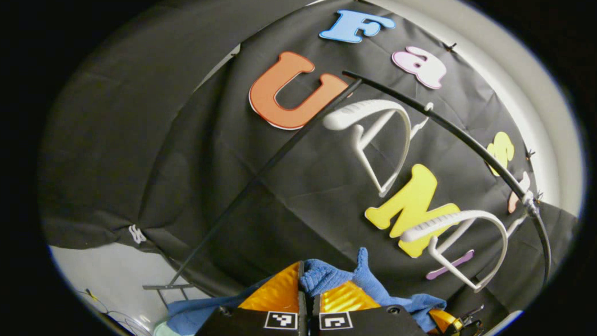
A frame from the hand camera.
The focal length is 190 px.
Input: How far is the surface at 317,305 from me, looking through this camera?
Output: Approximately 3 in.
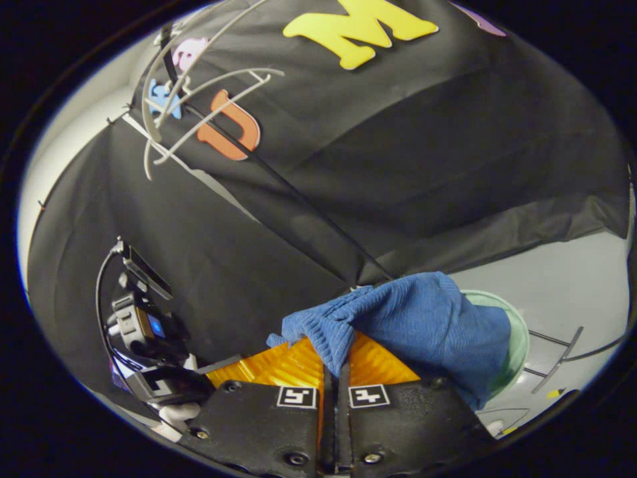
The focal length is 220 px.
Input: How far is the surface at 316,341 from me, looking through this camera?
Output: Approximately 4 in.
